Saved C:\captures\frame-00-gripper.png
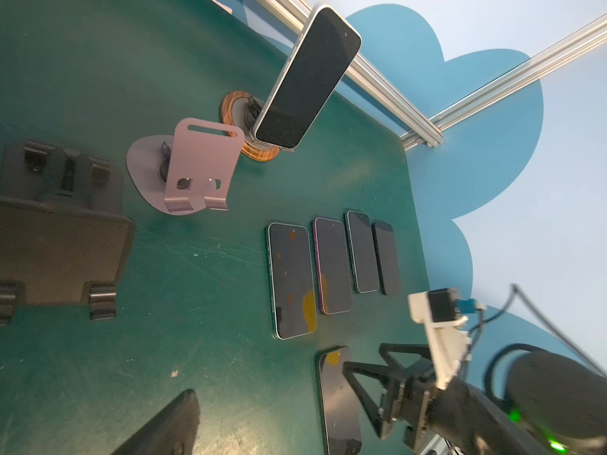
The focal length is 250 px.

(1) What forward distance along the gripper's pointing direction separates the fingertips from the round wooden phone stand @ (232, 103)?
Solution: 31.8 cm
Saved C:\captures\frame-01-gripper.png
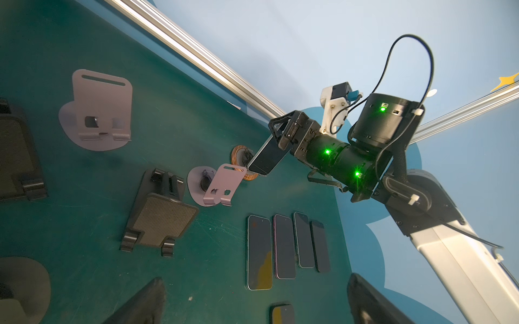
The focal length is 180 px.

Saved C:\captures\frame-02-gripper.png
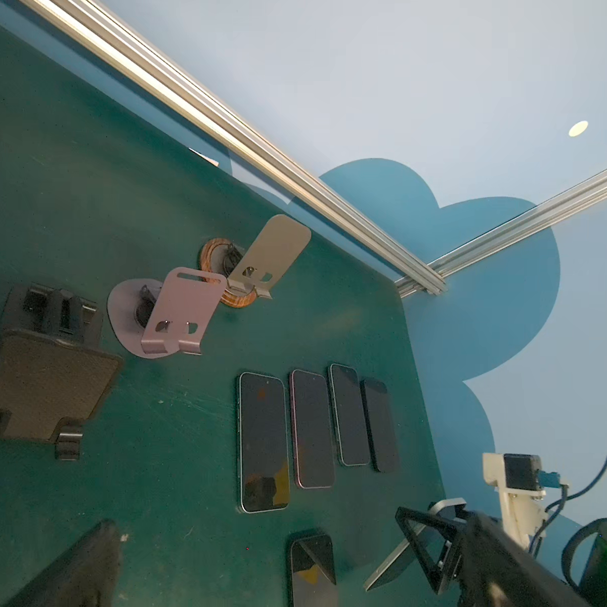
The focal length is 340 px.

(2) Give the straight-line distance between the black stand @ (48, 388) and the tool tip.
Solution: 19.8 cm
